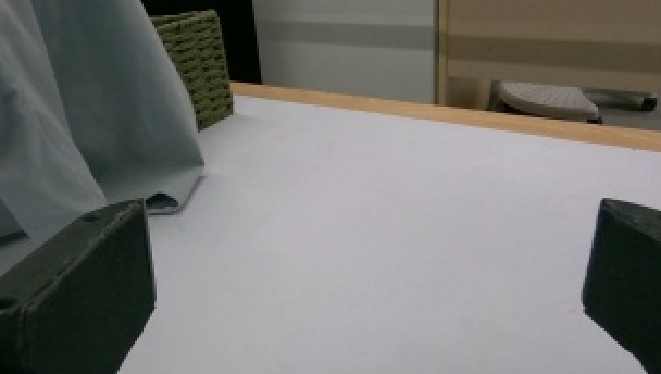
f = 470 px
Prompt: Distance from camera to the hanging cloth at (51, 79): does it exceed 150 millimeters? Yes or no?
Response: yes

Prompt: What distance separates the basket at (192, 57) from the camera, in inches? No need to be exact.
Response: I'd estimate 20 inches.

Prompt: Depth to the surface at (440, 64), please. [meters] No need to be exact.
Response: About 1.58 meters.

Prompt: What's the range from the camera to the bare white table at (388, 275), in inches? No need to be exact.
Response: I'd estimate 11 inches.

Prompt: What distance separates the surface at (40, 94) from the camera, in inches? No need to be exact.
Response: It's roughly 12 inches from the lens.

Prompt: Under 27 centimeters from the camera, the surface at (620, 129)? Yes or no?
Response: no

